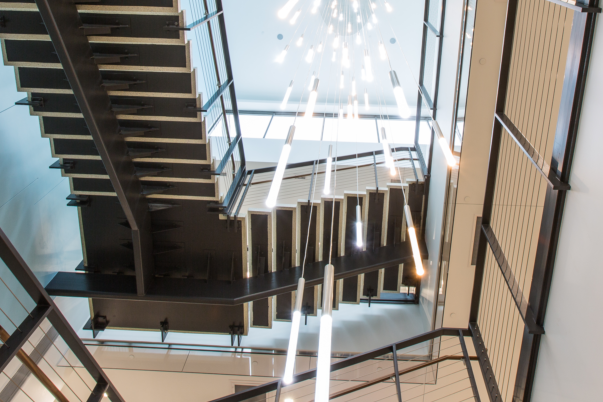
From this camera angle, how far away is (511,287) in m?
3.26

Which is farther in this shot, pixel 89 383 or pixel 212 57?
pixel 89 383

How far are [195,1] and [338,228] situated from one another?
111 inches

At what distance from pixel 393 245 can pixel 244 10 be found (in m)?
4.27

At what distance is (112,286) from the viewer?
5377 mm

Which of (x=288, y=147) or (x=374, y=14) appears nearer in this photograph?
(x=288, y=147)

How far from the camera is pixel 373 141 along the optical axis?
7195 mm

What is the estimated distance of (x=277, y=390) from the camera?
385 centimetres

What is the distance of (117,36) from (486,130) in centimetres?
311

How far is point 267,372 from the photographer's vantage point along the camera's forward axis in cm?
555

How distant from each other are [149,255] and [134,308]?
89 centimetres

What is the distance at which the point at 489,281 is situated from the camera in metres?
3.99

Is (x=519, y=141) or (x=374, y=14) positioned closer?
(x=519, y=141)

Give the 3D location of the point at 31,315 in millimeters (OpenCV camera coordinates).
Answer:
(-1773, 755, 3406)

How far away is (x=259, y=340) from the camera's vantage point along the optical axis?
20.8 ft

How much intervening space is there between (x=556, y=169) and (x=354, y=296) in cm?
411

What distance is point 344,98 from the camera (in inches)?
339

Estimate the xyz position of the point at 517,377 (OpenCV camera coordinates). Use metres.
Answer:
(1.38, 1.13, 3.03)

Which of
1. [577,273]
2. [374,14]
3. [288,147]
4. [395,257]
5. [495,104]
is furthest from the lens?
[395,257]

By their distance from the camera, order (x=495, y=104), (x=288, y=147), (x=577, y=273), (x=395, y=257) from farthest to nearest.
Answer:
(x=395, y=257) → (x=495, y=104) → (x=288, y=147) → (x=577, y=273)

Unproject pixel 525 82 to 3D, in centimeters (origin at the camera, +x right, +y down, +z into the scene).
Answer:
(160, -85, 331)

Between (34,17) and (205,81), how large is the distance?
5.42 ft

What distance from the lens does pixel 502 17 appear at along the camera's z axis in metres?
3.68
